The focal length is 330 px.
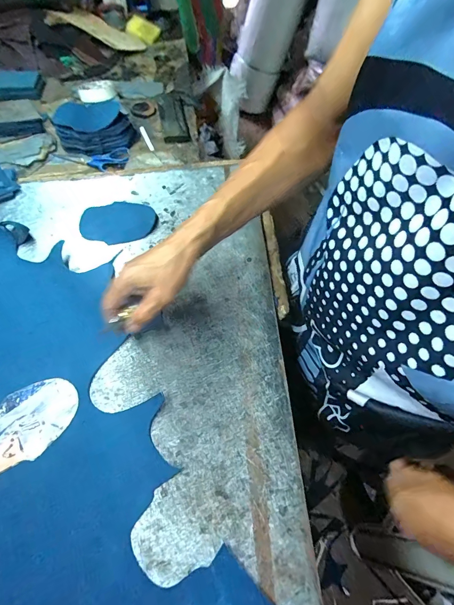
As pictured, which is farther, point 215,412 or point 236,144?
point 236,144

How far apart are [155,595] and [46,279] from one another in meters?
0.43

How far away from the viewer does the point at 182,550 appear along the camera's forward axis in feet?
1.17

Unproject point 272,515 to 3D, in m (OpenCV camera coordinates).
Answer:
(0.048, 0.235, 0.375)

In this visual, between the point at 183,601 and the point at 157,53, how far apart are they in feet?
3.73

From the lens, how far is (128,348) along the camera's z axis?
0.45 meters

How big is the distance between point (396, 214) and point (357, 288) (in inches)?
2.86

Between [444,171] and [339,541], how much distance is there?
50.97 inches

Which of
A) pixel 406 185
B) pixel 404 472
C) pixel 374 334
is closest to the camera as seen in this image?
pixel 406 185

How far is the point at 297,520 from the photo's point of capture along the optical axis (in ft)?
1.23

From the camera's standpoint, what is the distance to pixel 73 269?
499 mm

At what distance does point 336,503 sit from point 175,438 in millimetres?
1047

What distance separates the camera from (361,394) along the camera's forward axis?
1.275 ft

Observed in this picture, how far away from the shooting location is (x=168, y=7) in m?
0.98

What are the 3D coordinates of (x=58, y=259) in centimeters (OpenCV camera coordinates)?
(-26.9, -6.9, 50.1)

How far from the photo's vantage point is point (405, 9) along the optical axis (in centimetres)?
19.7

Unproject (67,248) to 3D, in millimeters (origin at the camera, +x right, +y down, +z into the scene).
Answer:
(-259, -89, 512)

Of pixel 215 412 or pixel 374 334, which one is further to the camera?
pixel 215 412

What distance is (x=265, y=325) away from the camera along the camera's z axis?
473 mm

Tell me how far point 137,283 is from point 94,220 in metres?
0.24

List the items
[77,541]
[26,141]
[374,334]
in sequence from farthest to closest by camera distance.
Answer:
[26,141], [77,541], [374,334]

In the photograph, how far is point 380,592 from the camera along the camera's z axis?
1093 mm

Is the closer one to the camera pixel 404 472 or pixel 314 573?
pixel 314 573
